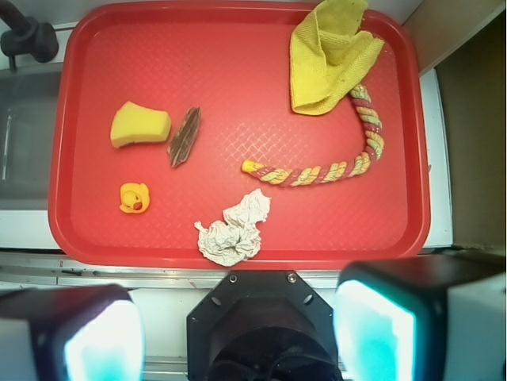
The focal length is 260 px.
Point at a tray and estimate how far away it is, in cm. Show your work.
Location: (238, 95)
Endpoints: (54, 133), (423, 136)
Apparent size = √((423 − 54)² + (136 − 133)²) = 369 px
Physical size ≈ 41.3 cm
Depth = focal length × physical size / apparent size = 260 × 41.3 / 369 = 29.1 cm
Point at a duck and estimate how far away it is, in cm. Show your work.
Location: (135, 198)
Endpoints: (135, 183), (135, 213)
Apparent size = 213 − 183 = 30 px
Physical size ≈ 3.1 cm
Depth = focal length × physical size / apparent size = 260 × 3.1 / 30 = 26.9 cm
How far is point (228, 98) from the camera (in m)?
0.296
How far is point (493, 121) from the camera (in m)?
0.239
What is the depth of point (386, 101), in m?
0.298
